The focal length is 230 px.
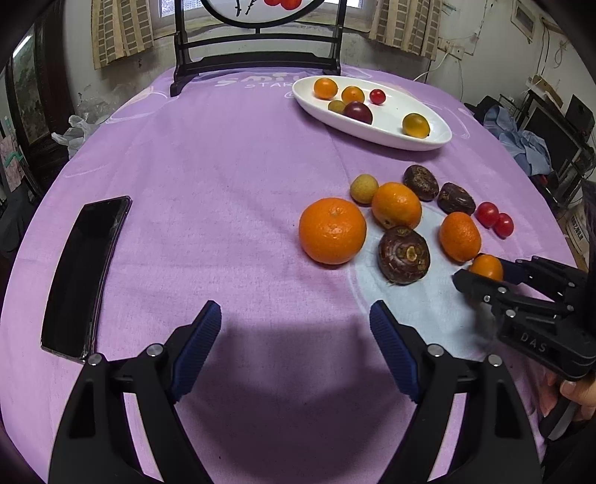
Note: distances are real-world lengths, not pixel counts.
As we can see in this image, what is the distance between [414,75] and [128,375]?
1413 mm

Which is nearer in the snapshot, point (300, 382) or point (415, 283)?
point (300, 382)

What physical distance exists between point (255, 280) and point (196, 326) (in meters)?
0.07

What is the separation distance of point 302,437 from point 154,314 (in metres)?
0.12

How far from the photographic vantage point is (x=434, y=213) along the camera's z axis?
0.657 ft

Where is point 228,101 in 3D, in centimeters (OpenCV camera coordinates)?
(-10.5, -22.9, 30.2)

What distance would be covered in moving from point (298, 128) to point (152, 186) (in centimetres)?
18.3

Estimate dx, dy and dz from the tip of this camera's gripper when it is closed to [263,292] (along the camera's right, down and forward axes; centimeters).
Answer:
(-2.0, -0.4, 1.5)

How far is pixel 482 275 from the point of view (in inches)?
5.24

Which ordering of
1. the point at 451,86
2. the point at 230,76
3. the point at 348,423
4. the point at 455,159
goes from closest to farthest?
the point at 348,423 → the point at 455,159 → the point at 230,76 → the point at 451,86

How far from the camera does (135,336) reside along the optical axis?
11.9 cm

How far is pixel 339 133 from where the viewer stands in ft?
0.85

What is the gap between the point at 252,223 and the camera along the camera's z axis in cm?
17.5

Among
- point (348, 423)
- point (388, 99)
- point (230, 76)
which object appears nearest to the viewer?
point (348, 423)

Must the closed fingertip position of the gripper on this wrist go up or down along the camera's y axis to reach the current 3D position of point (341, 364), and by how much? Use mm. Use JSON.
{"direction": "down", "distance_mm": 37}

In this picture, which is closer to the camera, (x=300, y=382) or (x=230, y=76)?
(x=300, y=382)

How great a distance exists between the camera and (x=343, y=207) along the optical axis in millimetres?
145

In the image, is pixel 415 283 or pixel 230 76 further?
pixel 230 76

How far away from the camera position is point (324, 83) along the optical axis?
306 millimetres

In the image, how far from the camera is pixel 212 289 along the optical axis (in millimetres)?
144

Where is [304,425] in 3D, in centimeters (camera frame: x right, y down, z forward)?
(0.6, 10.3, 10.0)

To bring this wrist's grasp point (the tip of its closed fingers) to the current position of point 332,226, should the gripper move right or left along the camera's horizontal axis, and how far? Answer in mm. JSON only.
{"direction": "right", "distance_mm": 23}

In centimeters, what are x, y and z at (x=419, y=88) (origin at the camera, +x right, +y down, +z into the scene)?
(34.1, -42.6, 44.7)

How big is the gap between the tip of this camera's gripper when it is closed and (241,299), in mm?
35

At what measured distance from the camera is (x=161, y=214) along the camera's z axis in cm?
17.4

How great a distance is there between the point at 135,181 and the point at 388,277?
25.8 centimetres

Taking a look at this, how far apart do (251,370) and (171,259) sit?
0.320ft
